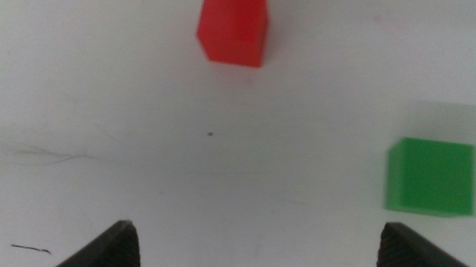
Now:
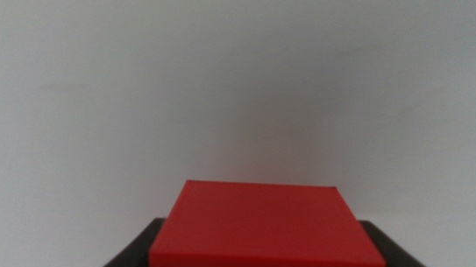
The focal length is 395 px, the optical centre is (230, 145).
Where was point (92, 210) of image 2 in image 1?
[136, 45]
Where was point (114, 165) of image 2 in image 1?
[149, 29]
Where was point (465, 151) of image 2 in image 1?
[295, 36]
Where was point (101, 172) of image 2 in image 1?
[143, 31]
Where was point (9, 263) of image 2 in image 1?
[97, 63]
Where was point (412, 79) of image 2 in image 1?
[273, 6]
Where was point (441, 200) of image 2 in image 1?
[283, 55]
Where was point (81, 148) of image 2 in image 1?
[138, 21]
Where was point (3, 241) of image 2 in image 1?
[98, 53]
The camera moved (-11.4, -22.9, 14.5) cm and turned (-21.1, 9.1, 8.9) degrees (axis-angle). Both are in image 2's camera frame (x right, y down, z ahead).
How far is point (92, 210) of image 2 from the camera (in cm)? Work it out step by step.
Same point in image 1: (136, 45)
Lens distortion: small
Corrected for the turn = (136, 45) rotated by (21.1, -9.1, -8.9) degrees = (9, -120)
Parallax in y = -120 - 210 = -330 px
Pixels from centre = -120 - 145 = -265 px
Depth = (focal length × move down - pixels from centre × move ahead) / parallax = (395 × (-22.9) - (-265) × 14.5) / (-330) = (-9045.5 - (-3842.5)) / (-330) = -5203 / (-330) = 15.8 cm
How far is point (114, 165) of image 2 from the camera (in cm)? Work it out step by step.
Same point in image 1: (149, 29)
Lens distortion: small
Corrected for the turn = (149, 29) rotated by (21.1, -9.1, -8.9) degrees = (20, -146)
Parallax in y = -146 - 165 = -311 px
Pixels from centre = -146 - 145 = -291 px
Depth = (focal length × move down - pixels from centre × move ahead) / parallax = (395 × (-22.9) - (-291) × 14.5) / (-311) = (-9045.5 - (-4219.5)) / (-311) = -4826 / (-311) = 15.5 cm
